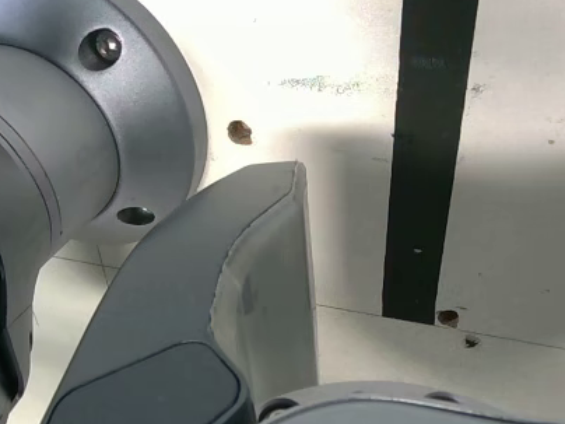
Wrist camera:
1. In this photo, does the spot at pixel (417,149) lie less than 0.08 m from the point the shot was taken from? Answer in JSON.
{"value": false}
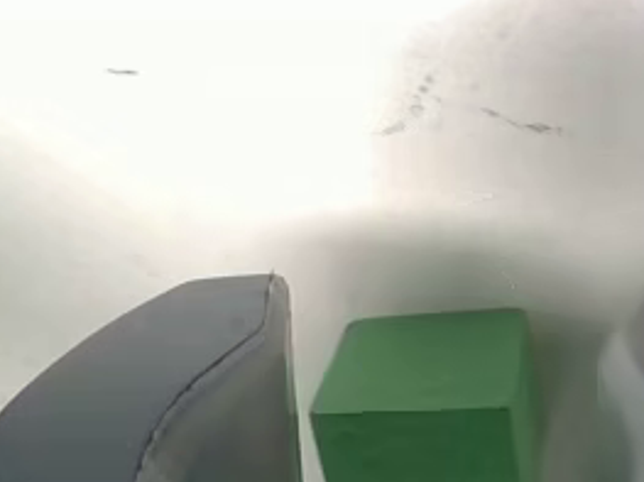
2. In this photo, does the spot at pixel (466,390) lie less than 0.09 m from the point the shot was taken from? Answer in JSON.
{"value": false}
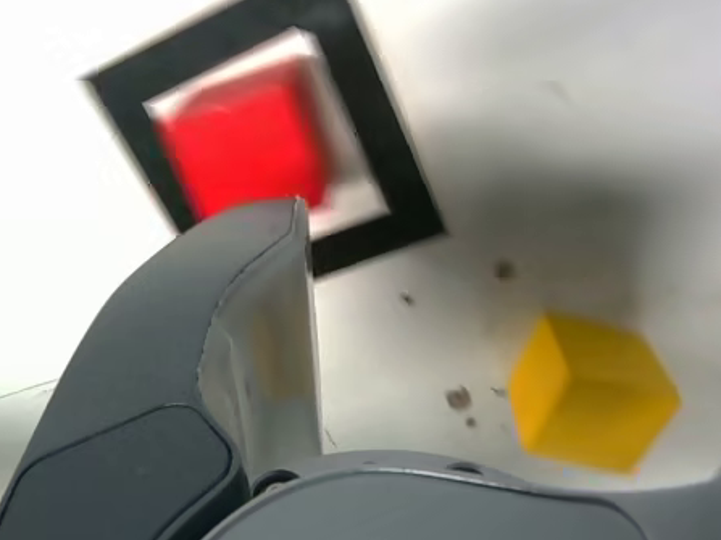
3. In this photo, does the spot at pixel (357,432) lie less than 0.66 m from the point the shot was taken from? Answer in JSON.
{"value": true}
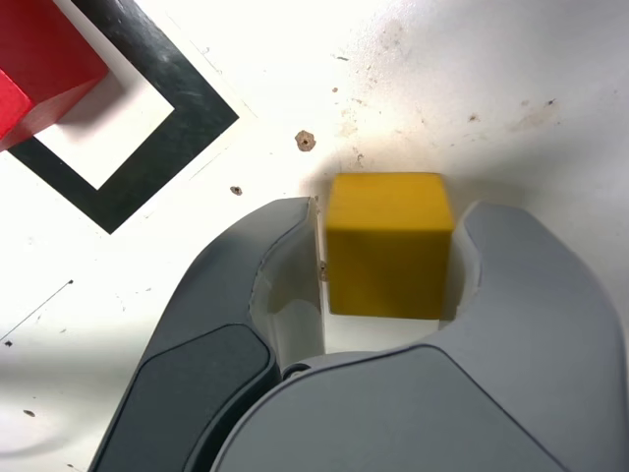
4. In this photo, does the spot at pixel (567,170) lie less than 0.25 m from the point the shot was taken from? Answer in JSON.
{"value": true}
